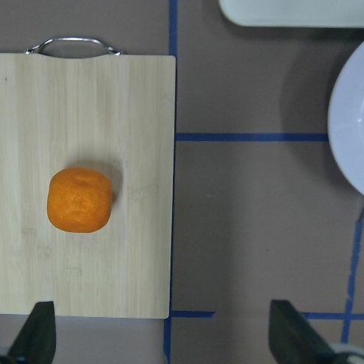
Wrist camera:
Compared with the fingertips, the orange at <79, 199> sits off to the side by 6.4cm to the left.
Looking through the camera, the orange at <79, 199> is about 35.0cm away.
